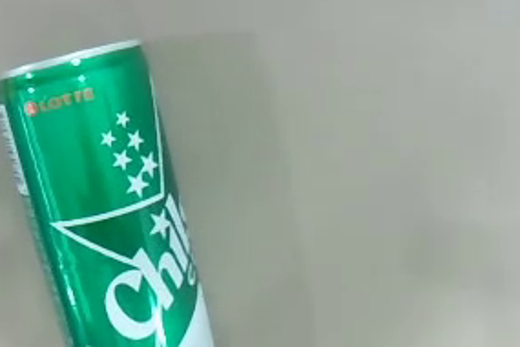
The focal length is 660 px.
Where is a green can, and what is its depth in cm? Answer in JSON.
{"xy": [79, 117], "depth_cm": 19.6}
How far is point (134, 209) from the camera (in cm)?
20.5
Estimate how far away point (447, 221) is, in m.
0.239
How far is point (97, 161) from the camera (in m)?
0.199
